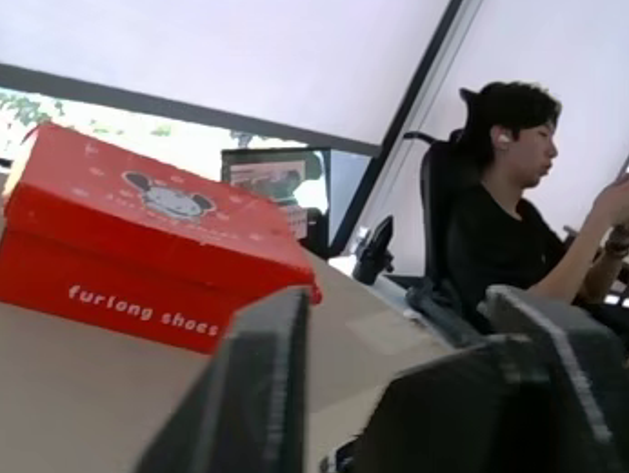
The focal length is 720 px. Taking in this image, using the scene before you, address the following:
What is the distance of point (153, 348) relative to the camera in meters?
0.508

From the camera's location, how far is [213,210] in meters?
0.566

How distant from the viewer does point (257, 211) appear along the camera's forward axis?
0.612m

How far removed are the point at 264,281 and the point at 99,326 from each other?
11.8 centimetres

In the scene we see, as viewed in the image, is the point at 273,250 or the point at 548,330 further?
the point at 273,250

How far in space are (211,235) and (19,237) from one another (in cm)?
12.5

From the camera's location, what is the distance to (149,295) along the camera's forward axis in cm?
49.8

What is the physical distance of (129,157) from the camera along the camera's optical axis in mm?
602

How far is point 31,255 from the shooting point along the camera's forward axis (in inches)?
18.32

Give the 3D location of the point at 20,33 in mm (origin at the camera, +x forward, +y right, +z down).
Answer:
(864, -345, -238)

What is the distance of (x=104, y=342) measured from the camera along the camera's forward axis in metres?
0.488

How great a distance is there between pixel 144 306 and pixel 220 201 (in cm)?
12.9

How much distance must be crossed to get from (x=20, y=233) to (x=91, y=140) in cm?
16.0

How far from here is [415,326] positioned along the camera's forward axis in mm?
802

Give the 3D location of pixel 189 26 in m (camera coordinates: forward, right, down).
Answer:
(1.075, -0.183, -0.308)

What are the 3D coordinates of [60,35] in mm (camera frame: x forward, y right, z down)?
(908, -313, -248)

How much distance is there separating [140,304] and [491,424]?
0.447m

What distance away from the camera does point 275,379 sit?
0.071m
